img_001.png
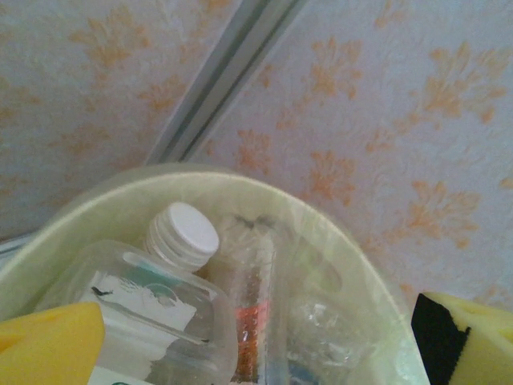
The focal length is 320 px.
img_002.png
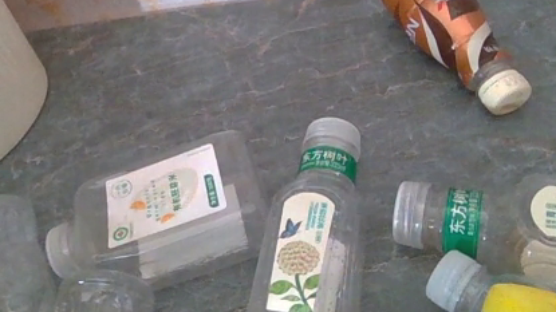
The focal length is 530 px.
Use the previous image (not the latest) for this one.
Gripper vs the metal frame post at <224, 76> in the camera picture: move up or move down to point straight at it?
Up
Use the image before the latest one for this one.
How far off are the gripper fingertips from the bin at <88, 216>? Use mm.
95 mm
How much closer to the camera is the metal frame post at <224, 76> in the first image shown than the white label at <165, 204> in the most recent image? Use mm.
55 mm
